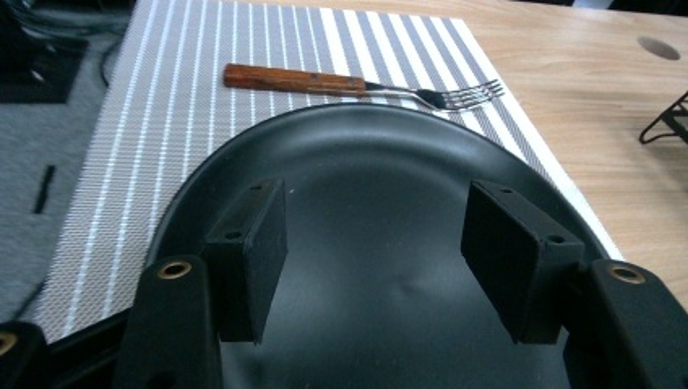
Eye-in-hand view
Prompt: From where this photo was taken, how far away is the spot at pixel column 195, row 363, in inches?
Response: Around 1.9 inches.

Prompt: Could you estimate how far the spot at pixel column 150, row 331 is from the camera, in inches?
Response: Around 2.1 inches.

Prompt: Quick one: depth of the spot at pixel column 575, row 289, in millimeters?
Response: Around 71 millimeters.

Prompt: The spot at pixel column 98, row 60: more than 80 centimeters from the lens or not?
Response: Yes.

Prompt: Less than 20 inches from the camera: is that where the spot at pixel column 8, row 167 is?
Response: No.

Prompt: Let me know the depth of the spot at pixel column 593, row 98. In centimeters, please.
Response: Around 31.8 centimeters.

